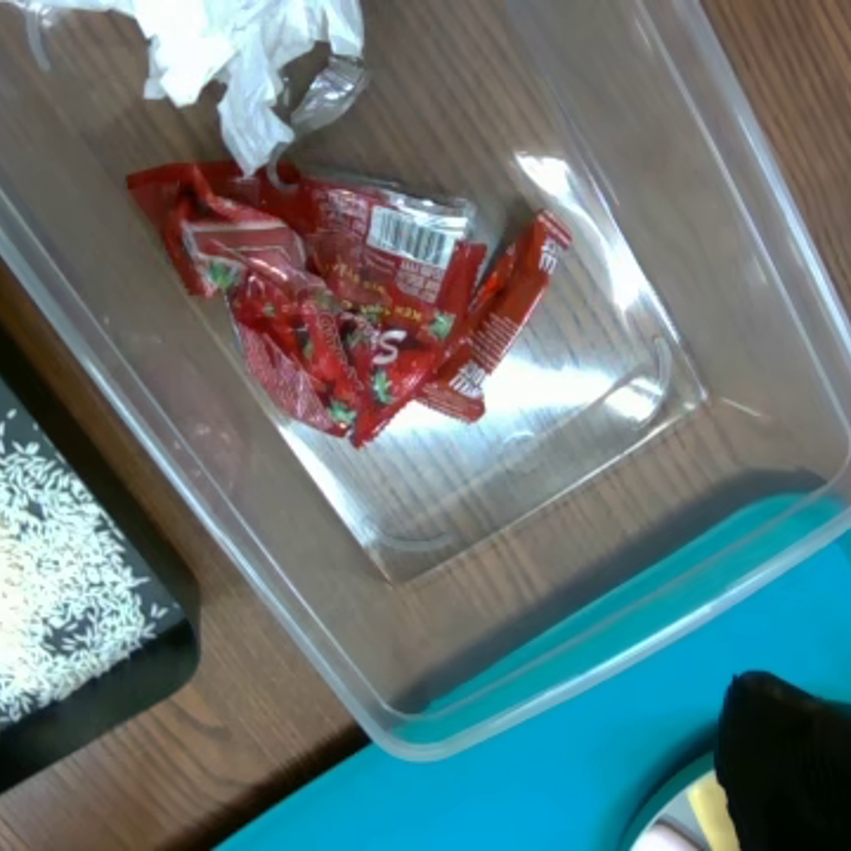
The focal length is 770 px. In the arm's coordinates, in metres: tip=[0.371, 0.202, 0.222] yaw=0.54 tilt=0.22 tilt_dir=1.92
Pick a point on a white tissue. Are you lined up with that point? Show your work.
White tissue: pixel (221, 39)
Going straight down, the gripper lands at: (331, 388)
Error right in the image ≈ -0.035 m
Error up in the image ≈ 0.117 m
Image right, in the arm's axes = (cos(yaw), sin(yaw)) = (cos(0.54), sin(0.54)) = (0.858, 0.514)
Image up, in the arm's axes = (-sin(yaw), cos(yaw)) = (-0.514, 0.858)
Move = error right × image right + error up × image up = -0.035 × (0.858, 0.514) + 0.117 × (-0.514, 0.858) = (-0.090, 0.082) m
Goal = tip + move = (0.371, 0.202) + (-0.090, 0.082) = (0.281, 0.284) m
Distance to move = √((-0.090)² + 0.082²) = 0.122 m
Lined up (within 0.02 m)? 0.122 ≥ 0.02, so no
